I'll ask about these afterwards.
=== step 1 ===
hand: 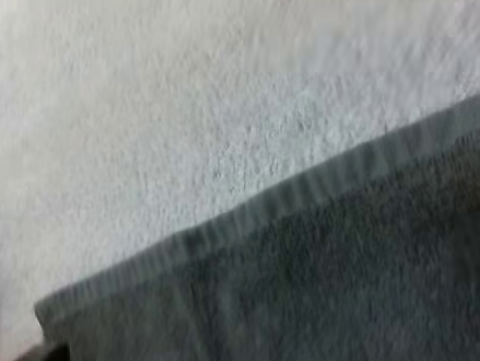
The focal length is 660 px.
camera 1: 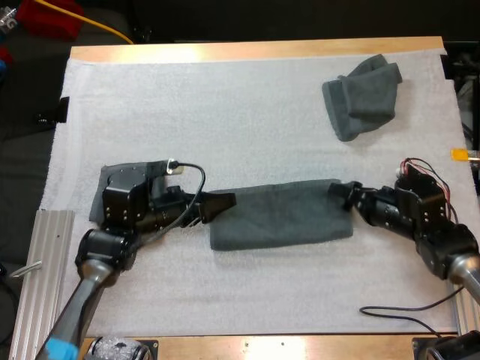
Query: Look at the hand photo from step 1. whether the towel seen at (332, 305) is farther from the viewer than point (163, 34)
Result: No.
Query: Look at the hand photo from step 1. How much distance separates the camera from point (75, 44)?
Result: ~42.6 centimeters.
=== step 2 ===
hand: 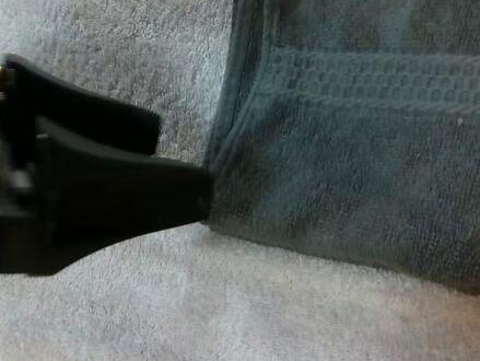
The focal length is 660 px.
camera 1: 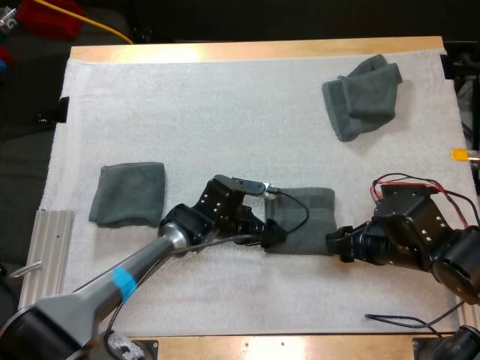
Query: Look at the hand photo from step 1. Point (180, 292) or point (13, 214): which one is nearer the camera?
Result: Point (180, 292).
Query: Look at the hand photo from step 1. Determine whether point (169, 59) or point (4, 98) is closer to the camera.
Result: Point (169, 59).
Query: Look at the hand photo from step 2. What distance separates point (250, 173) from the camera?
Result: ~34.4 centimeters.
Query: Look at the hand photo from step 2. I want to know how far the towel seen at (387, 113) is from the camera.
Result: ~31.8 centimeters.
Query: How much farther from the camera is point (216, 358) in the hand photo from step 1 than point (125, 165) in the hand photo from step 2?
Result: 5.5 centimeters.
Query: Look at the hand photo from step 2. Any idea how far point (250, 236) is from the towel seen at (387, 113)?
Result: ~9.3 centimeters.
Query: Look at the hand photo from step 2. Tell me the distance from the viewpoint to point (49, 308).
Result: ~40.4 centimeters.
